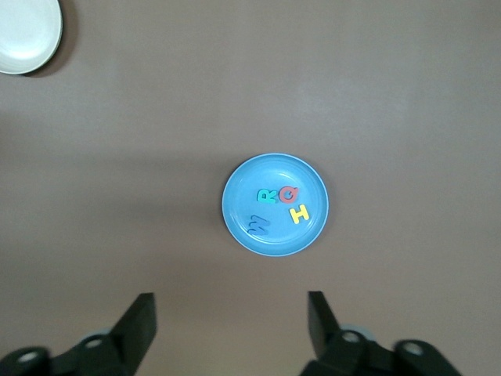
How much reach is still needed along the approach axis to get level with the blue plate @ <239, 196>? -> 42.1 centimetres
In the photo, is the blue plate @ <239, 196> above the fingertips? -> yes
